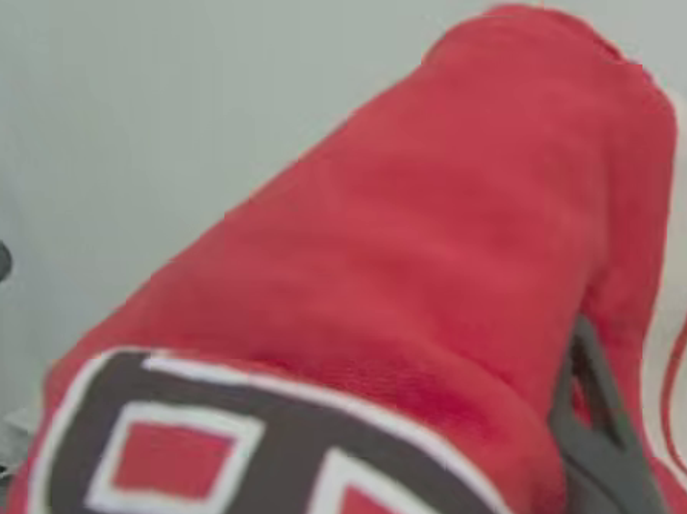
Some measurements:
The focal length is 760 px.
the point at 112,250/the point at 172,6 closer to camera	point at 172,6
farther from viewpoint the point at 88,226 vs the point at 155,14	point at 88,226
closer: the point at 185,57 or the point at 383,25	point at 383,25
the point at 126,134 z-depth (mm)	786
